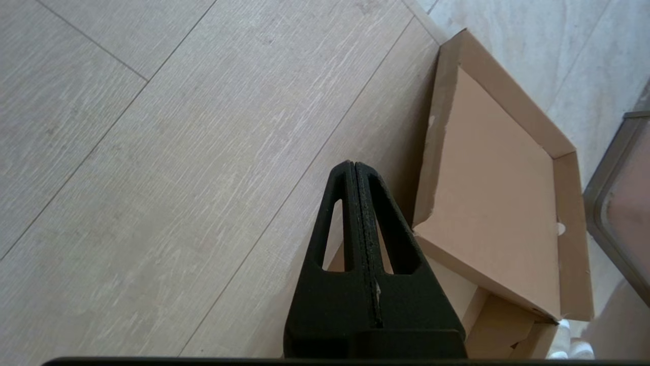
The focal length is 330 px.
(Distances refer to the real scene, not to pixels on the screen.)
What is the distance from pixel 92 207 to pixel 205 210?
10.4cm

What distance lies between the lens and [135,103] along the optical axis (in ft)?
1.066

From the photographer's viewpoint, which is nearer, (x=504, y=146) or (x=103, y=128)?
(x=103, y=128)

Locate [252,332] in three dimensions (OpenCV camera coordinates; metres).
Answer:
(-0.089, 0.175, 0.401)

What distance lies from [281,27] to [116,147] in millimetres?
219

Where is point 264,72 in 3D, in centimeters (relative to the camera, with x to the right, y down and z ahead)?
(-6.9, -13.3, 37.8)

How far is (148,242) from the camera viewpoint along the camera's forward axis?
13.31 inches

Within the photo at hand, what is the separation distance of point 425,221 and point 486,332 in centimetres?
29.4

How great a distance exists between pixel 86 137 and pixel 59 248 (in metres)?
0.107

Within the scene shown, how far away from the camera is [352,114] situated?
0.432 meters

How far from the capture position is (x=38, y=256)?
30.1cm

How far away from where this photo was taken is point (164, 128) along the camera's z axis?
338mm

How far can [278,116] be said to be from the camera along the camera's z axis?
39.3 cm

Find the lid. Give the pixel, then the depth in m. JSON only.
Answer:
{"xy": [497, 203], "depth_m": 0.435}

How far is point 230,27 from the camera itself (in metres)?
0.356

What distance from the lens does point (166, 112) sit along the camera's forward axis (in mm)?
338
